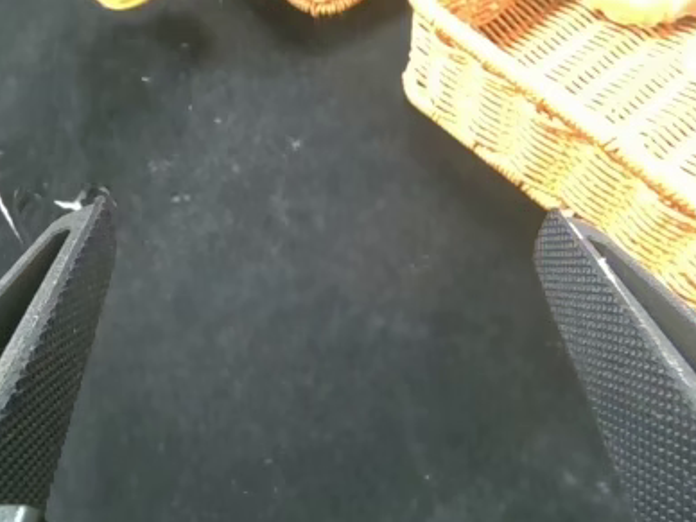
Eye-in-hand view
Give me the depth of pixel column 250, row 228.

Approximately 0.309 meters

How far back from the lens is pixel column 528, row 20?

Approximately 0.370 meters

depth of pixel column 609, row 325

Approximately 0.110 meters

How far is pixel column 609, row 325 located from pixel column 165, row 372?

Approximately 0.216 meters

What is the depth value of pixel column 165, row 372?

Approximately 0.274 meters

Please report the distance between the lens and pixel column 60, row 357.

Approximately 0.096 meters

